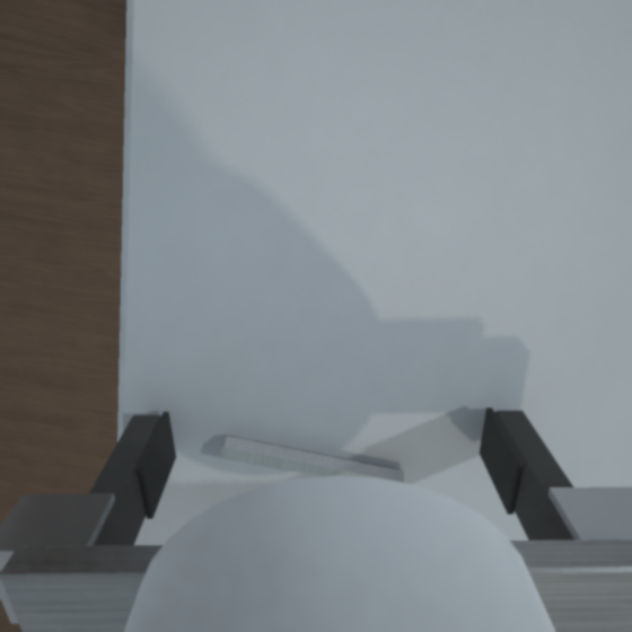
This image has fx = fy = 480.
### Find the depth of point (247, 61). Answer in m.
It's 0.095 meters away.

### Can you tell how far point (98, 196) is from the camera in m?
It's about 1.008 meters away.

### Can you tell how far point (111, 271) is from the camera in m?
About 1.070 meters.

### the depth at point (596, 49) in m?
Roughly 0.095 meters from the viewpoint.

